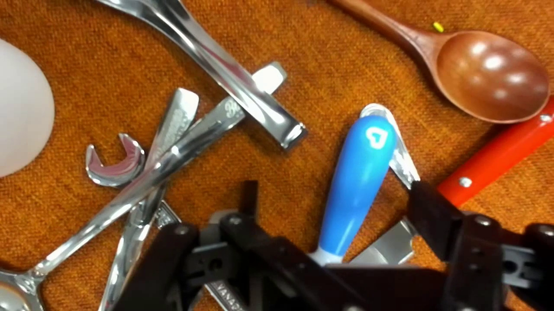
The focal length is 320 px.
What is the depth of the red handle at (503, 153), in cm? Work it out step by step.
Physical size ≈ 1.8 cm
Edges: (493, 138), (513, 166)
Size in the image = √((513 − 493)² + (166 − 138)²) = 34 px
Distance from the camera = focal length × physical size / size in the image = 320 × 1.8 / 34 = 16.9 cm
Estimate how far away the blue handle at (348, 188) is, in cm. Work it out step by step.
Physical size ≈ 2.3 cm
Edges: (331, 183), (374, 197)
Size in the image = √((374 − 331)² + (197 − 183)²) = 45 px
Distance from the camera = focal length × physical size / size in the image = 320 × 2.3 / 45 = 16.4 cm
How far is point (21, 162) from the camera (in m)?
0.143
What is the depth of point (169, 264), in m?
0.094
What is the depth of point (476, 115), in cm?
17.1
